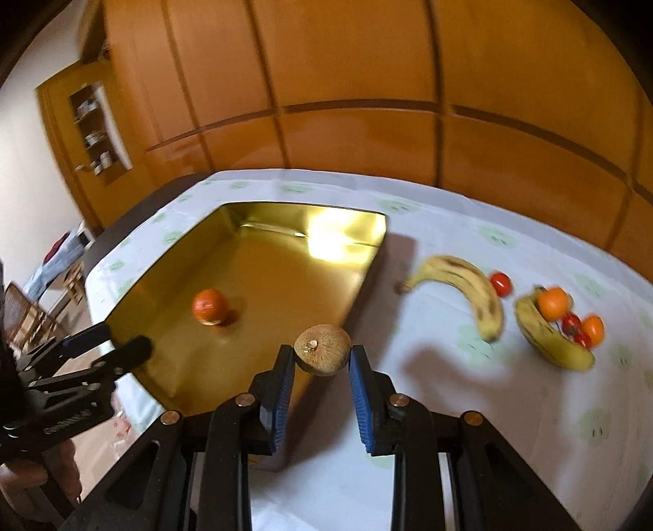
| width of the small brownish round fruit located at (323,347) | 2.6 cm. |
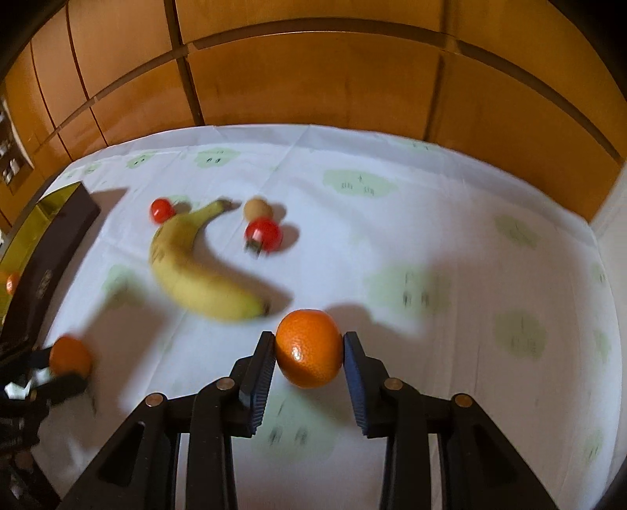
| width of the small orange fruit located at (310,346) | 3.1 cm. |
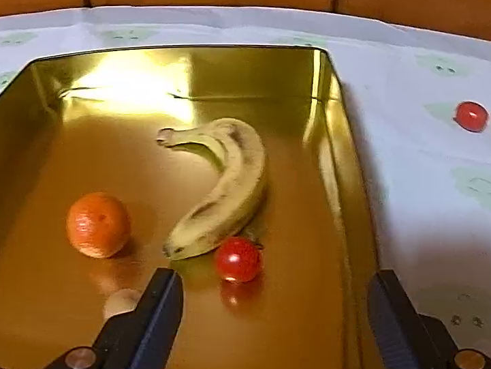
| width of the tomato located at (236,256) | 2.5 cm. |
